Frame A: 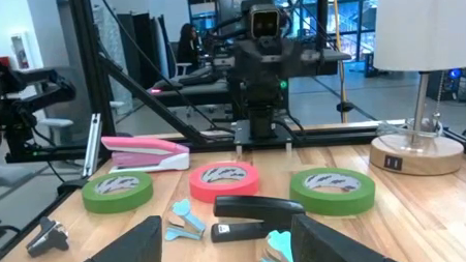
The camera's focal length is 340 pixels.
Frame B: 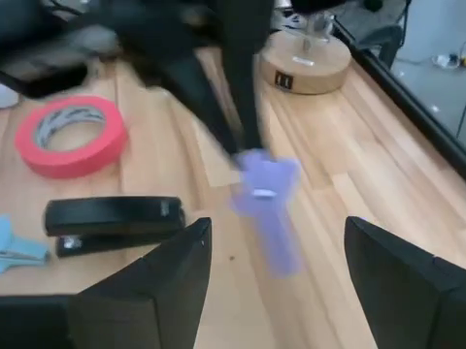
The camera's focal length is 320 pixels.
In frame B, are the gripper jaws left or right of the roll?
Right

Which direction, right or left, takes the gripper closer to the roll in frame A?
Right

